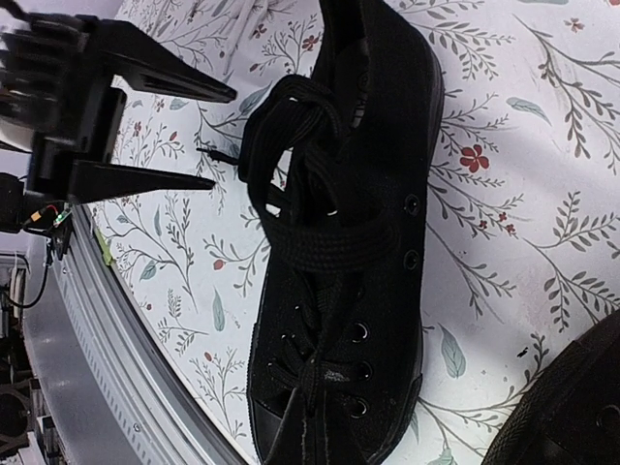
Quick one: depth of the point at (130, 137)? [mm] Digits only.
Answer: 323
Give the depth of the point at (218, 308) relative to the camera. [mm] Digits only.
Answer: 222
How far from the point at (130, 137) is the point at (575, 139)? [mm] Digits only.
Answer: 392
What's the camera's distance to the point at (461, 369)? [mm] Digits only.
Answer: 137
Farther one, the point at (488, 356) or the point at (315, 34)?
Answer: point at (315, 34)
